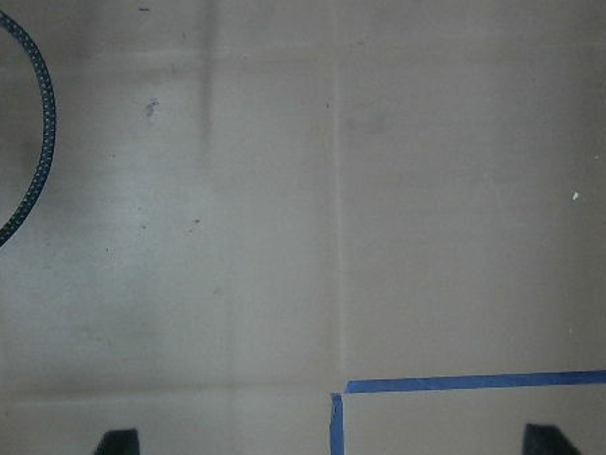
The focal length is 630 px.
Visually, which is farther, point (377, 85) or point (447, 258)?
point (447, 258)

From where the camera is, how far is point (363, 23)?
400 millimetres

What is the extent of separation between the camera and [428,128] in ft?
1.368

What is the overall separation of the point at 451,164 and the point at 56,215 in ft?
0.888

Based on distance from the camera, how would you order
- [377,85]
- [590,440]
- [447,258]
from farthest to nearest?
[590,440]
[447,258]
[377,85]

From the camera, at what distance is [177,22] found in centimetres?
39.8

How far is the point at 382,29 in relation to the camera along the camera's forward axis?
1.315 feet

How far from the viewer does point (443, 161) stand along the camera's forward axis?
0.422 m

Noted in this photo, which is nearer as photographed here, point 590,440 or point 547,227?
point 547,227

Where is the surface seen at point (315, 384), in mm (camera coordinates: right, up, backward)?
(9, -114, -460)

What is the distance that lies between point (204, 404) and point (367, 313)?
138 millimetres

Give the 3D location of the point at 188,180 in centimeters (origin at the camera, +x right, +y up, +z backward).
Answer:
(-7.8, 3.2, -42.2)

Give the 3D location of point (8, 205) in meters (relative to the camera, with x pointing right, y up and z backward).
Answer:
(-0.201, 0.015, -0.423)

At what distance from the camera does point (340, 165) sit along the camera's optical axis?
42.2 centimetres

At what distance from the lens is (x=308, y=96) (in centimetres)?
41.0

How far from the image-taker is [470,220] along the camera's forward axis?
0.432 meters

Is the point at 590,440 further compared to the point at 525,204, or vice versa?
the point at 590,440

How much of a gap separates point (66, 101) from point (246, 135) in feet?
0.395

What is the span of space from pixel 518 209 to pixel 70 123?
0.307 metres

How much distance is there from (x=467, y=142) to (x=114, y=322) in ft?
0.901

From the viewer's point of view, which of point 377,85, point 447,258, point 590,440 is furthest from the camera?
point 590,440

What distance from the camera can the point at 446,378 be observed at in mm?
461
